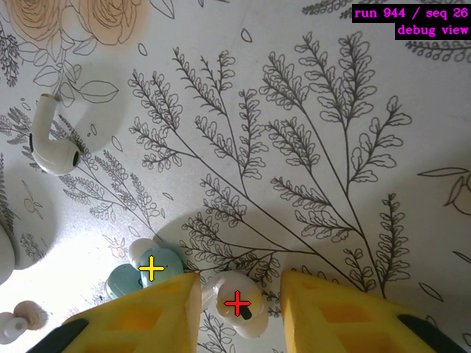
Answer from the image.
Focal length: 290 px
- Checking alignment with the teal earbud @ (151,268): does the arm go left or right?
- Left.
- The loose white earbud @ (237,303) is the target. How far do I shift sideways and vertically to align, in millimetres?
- Left by 1 millimeter, then down by 6 millimeters.
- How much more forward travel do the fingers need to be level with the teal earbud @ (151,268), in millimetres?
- 9 millimeters.
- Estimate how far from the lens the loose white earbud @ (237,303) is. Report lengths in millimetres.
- 94 millimeters.
